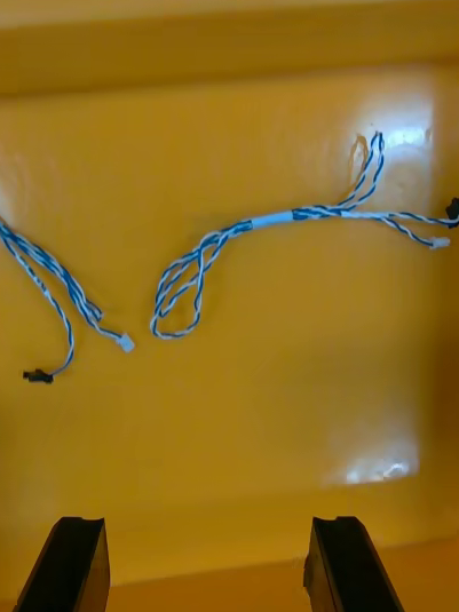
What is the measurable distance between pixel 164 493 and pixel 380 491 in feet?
0.416

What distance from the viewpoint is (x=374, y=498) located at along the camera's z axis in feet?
0.880

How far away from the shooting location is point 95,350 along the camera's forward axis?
0.225 meters

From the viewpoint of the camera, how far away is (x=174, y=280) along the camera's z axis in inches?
8.68

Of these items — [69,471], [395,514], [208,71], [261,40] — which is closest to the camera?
[261,40]

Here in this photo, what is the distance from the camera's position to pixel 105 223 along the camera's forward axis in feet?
0.693

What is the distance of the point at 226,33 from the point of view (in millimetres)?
158

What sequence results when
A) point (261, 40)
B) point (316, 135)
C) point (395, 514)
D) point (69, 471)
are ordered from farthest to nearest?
point (395, 514) > point (69, 471) > point (316, 135) > point (261, 40)

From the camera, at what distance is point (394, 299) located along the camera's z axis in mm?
240

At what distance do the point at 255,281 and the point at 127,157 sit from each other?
85 mm

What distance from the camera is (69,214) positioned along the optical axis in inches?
8.19

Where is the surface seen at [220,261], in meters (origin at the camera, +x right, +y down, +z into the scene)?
(-0.005, -0.022, 0.222)

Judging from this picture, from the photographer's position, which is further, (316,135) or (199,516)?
(199,516)

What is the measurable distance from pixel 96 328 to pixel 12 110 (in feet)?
0.345

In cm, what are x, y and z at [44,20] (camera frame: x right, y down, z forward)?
(-5.6, -8.6, 13.3)

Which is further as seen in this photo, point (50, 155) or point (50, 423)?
point (50, 423)

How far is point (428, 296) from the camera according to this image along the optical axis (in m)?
0.242

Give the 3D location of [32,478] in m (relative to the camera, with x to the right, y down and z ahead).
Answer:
(-0.107, 0.094, 0.237)

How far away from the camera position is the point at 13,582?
0.252 m

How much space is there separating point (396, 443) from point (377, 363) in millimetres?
52

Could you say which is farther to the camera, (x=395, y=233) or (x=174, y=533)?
(x=174, y=533)

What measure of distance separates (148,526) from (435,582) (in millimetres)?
164

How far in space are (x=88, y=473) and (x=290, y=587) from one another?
0.132 meters
